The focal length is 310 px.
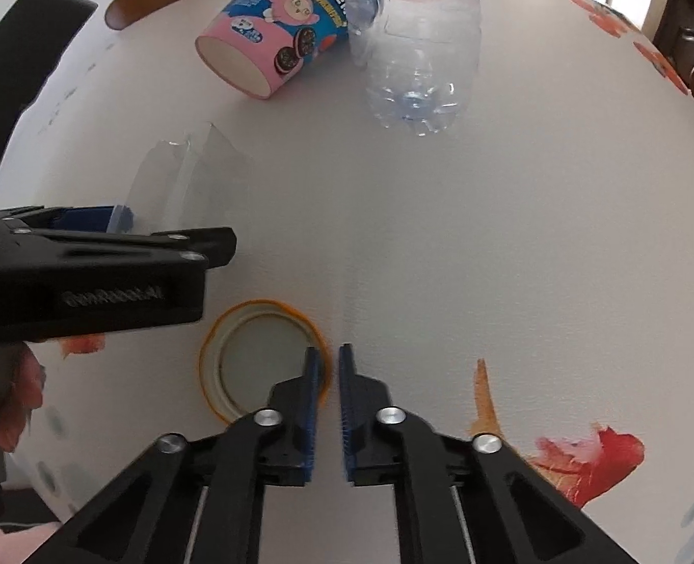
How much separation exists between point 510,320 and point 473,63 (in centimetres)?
20.2

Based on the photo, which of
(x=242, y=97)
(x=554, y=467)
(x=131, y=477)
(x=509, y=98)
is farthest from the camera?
(x=242, y=97)

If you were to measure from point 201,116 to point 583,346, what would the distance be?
1.039 feet

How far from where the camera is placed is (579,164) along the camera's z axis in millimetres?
159

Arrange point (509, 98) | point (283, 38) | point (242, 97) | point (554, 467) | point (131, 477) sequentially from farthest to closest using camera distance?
point (242, 97) → point (509, 98) → point (283, 38) → point (554, 467) → point (131, 477)

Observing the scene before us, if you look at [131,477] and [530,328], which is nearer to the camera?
[131,477]

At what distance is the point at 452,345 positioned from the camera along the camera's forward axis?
14.3 centimetres

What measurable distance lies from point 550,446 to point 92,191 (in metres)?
0.402

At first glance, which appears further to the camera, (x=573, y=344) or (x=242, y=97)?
(x=242, y=97)

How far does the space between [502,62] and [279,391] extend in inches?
11.41

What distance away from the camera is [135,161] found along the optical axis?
0.218 meters

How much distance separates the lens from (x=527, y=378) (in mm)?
132

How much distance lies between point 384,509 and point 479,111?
0.246 m

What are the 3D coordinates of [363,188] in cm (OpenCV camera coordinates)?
(0.9, -5.3, 17.3)

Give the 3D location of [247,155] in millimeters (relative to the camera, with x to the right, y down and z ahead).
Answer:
(-66, -87, 193)

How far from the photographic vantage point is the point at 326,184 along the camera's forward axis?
177 millimetres

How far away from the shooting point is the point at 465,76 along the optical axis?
19.0cm

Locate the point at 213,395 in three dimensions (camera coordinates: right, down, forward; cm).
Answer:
(-6.9, 6.0, 14.6)

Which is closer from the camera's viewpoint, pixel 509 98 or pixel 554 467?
pixel 554 467

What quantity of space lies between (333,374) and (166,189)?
0.177 metres

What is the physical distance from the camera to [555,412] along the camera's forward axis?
0.406ft

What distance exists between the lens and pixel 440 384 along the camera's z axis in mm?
138

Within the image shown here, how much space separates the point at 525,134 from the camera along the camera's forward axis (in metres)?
0.170
